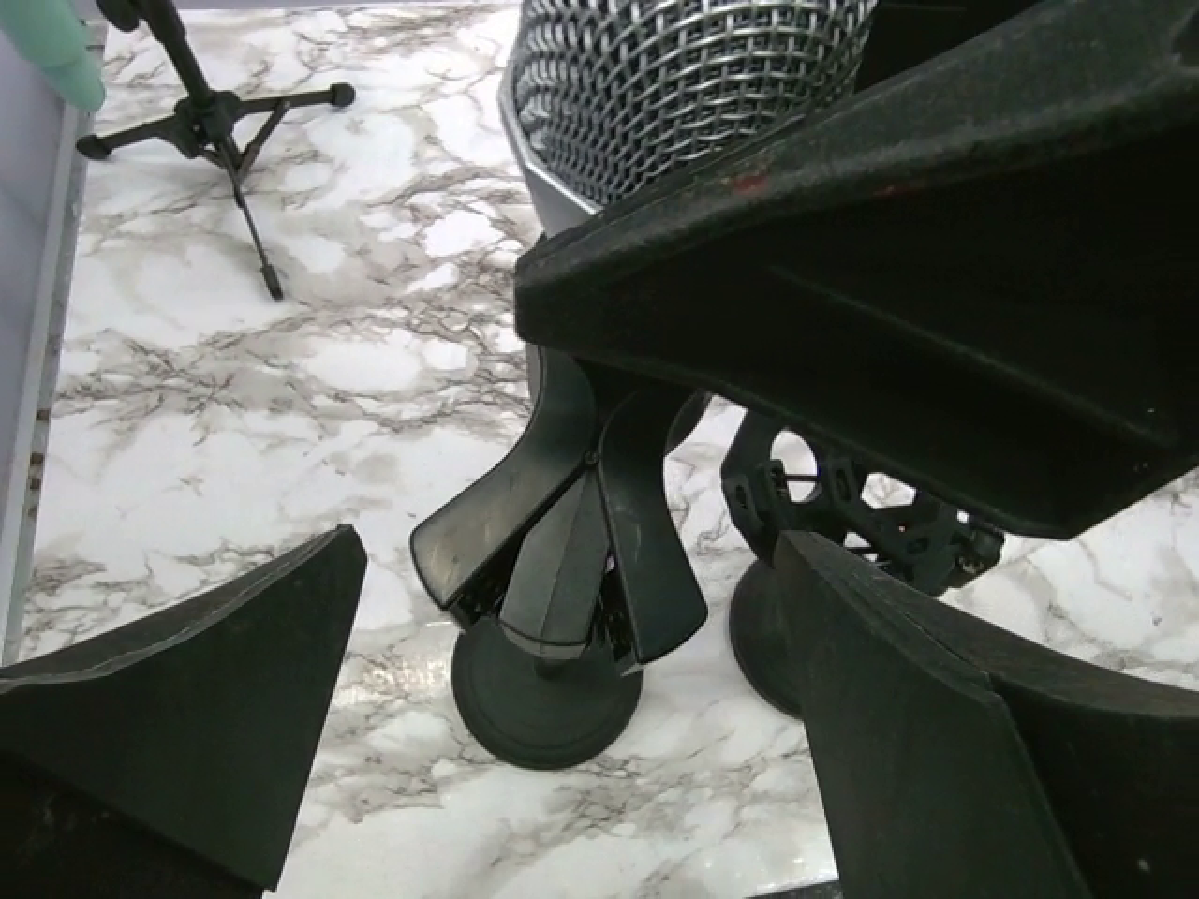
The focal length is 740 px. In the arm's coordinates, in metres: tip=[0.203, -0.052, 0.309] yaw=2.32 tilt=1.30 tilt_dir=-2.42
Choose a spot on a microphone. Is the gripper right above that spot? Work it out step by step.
Microphone: pixel (622, 92)
Spot straight below the gripper: (573, 550)
Offset right in the image ~ 0.001 m
Offset up in the image ~ 0.028 m
Image right, in the arm's axes = (cos(yaw), sin(yaw)) = (cos(2.32), sin(2.32)) = (-0.681, 0.732)
Image up, in the arm's axes = (-sin(yaw), cos(yaw)) = (-0.732, -0.681)
Move = offset right * image right + offset up * image up = 0.001 * (-0.681, 0.732) + 0.028 * (-0.732, -0.681) = (-0.021, -0.018) m
New position = tip + move = (0.203, -0.052) + (-0.021, -0.018) = (0.182, -0.070) m
Distance to move = sqrt((-0.021)**2 + (-0.018)**2) = 0.028 m
Lined up (within 0.02 m)? 0.028 >= 0.02, so no
